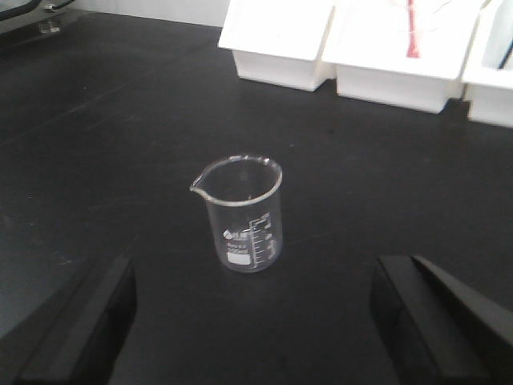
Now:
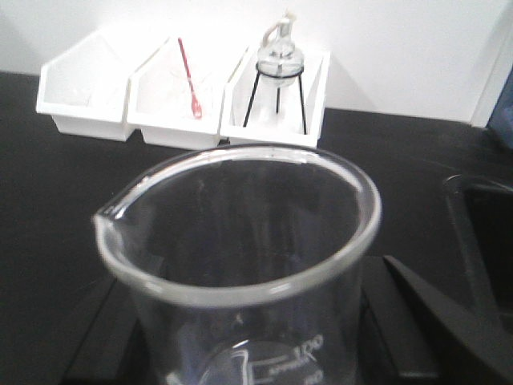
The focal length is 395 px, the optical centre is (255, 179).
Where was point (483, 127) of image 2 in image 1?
out of view
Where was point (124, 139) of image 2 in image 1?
[311, 89]
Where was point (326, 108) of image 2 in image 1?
out of view
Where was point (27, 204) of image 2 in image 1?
[192, 146]
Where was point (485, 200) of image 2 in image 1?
out of view
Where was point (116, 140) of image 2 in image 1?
[301, 89]
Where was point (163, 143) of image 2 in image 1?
[362, 96]
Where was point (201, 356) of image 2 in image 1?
moved
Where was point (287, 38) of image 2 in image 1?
out of view
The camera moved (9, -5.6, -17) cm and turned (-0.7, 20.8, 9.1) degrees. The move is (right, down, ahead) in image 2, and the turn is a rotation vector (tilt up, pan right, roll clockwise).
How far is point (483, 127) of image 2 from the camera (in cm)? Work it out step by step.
In image 1: out of view, so can't triangulate
Estimated depth ≈ 75.9 cm
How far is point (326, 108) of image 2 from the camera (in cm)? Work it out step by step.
In image 1: out of view, so can't triangulate
Estimated depth ≈ 81.0 cm
